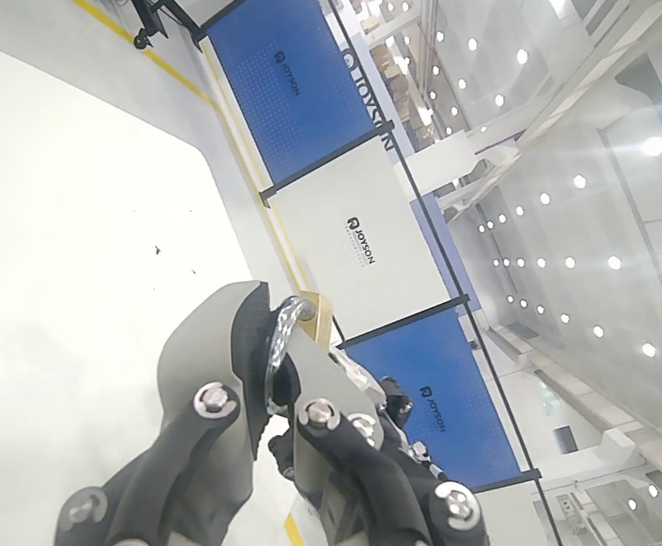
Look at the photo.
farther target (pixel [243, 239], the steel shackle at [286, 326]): Pixel [243, 239]
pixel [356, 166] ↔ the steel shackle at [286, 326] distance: 3.09 m
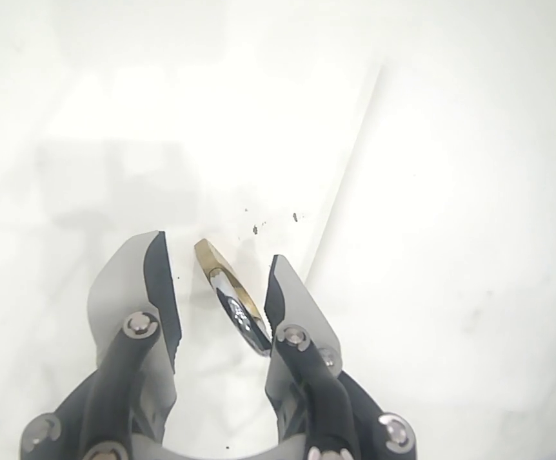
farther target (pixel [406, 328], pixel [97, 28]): Pixel [406, 328]
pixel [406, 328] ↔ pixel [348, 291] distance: 0.06 m
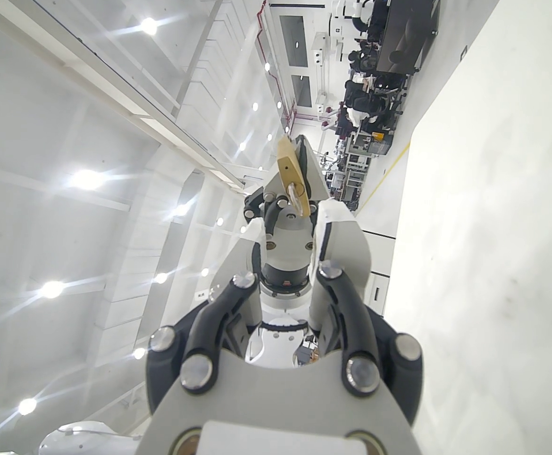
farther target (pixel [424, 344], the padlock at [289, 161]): Pixel [424, 344]
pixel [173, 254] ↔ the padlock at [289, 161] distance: 4.59 m
